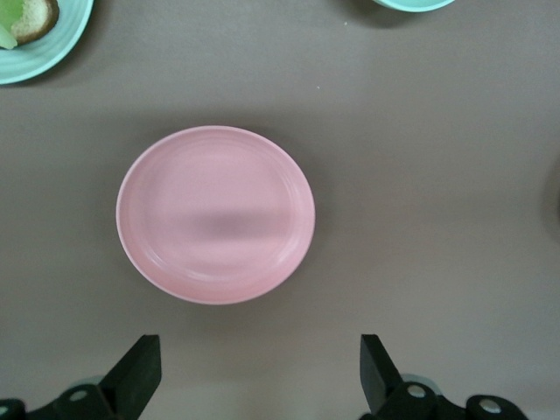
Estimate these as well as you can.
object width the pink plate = 197 mm
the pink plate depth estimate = 366 mm
